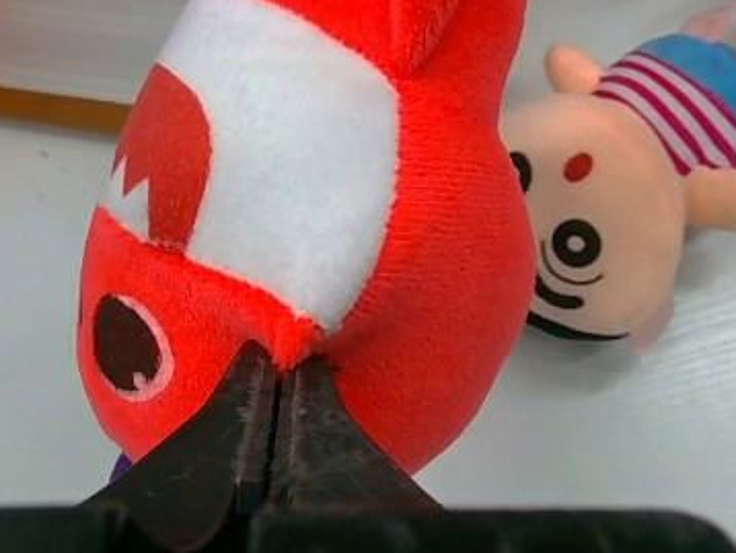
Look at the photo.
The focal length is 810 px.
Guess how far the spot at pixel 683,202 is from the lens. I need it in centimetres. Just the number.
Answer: 36.7
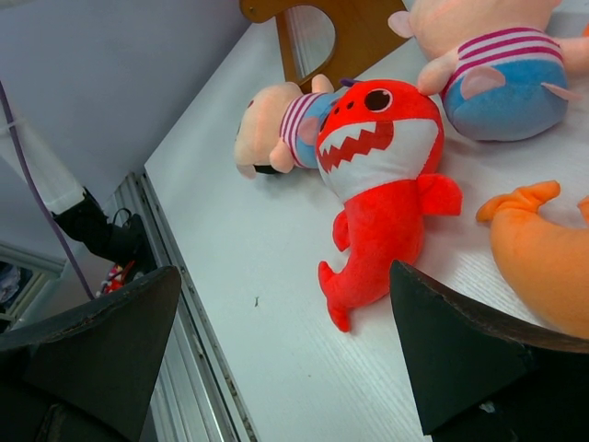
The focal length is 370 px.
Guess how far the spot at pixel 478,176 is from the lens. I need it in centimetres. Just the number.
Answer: 32.1
